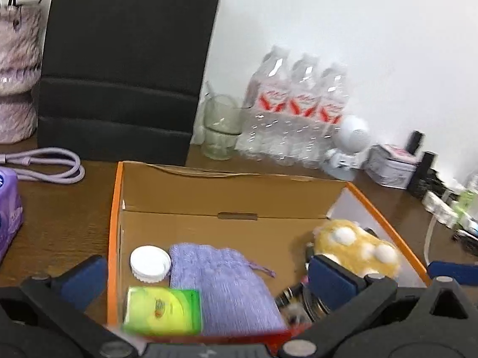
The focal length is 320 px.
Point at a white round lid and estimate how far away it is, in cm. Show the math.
Pixel: (150, 263)
Edge pixels: (130, 264), (171, 264)
Apparent size = 171 - 130 = 41 px
Physical size ~ 4.1 cm
Distance from the camera = focal length * physical size / apparent size = 320 * 4.1 / 41 = 32.0 cm
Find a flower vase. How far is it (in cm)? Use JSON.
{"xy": [4, 75], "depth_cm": 39.4}
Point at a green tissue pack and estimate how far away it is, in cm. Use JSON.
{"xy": [164, 311], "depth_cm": 23.7}
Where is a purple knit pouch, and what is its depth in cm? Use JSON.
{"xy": [223, 290], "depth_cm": 28.6}
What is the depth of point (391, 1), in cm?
49.2
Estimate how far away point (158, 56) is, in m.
0.426
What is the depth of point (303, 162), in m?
0.624
